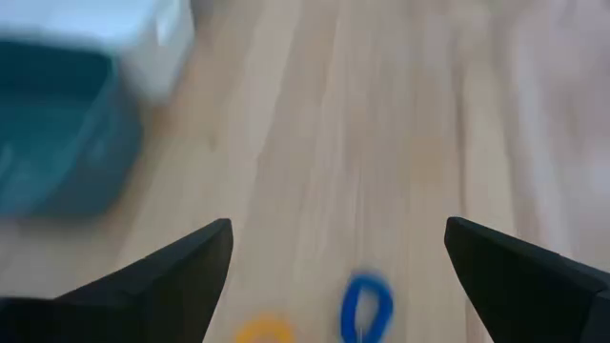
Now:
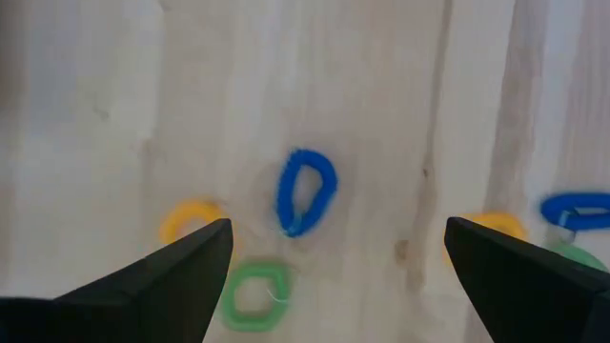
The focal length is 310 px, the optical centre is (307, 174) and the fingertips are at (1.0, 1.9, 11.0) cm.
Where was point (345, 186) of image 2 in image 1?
[401, 309]
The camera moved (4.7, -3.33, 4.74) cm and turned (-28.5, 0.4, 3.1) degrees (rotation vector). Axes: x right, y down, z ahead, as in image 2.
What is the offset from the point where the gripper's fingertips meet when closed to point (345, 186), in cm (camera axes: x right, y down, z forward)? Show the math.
In image 1: (401, 309)
Lens distortion: small
Corrected for the turn = (401, 309) rotated by (28.5, -0.4, -3.1) degrees = (394, 142)
Shift in x = 394 − 345 = 49 px
Pixels from centre = 394 − 307 = 87 px
Depth = (focal length × move right − pixels from centre × move ahead) / shift = (310 × 4.7 − 87 × 4.74) / 49 = (1457 − 412.38) / 49 = 1044.62 / 49 = 21.3 cm
Right of the camera = (x − centre x) × depth / focal length = (345 − 307) × 21.3 / 310 = 2.6 cm
Down from the camera = (y − centre y) × depth / focal length = (186 − 174) × 21.3 / 310 = 0.8 cm
Offset = (right, down, depth) − fingertips = (2.6, 0.8, 21.3) − (1.0, 1.9, 11.0) = (1.6, -1.1, 10.3) cm
Between the fingers? no
